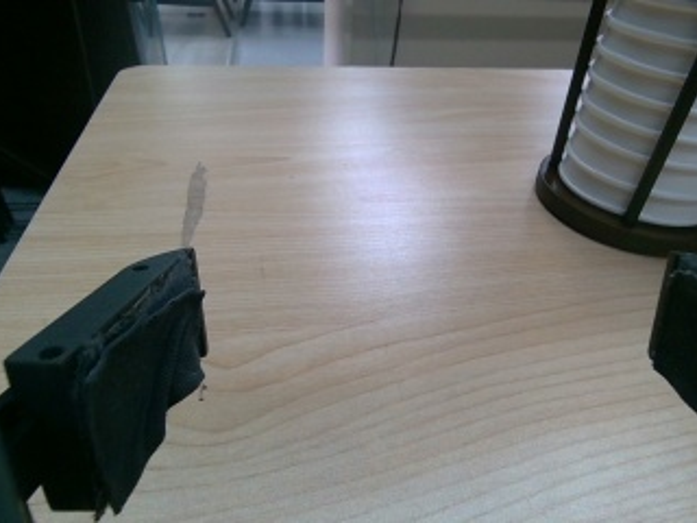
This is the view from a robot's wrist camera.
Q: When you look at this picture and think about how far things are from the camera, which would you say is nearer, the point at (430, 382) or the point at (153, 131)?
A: point at (430, 382)
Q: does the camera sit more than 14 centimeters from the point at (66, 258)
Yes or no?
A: yes
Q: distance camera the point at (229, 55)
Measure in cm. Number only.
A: 271.5
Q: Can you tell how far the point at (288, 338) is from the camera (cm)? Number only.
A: 18.0
